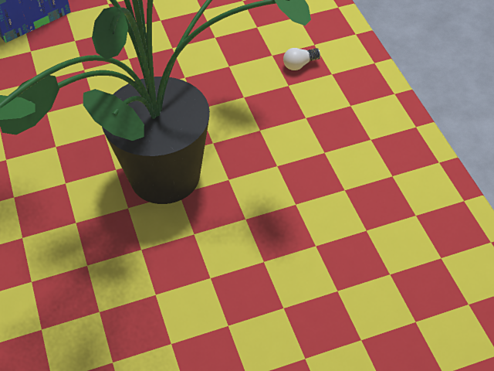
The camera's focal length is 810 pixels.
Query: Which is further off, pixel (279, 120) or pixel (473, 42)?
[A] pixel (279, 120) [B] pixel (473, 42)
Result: [B] pixel (473, 42)
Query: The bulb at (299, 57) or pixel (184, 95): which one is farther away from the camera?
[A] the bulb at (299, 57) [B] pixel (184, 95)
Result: [A] the bulb at (299, 57)
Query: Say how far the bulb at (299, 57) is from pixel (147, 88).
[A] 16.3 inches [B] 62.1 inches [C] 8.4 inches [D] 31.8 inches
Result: [C] 8.4 inches
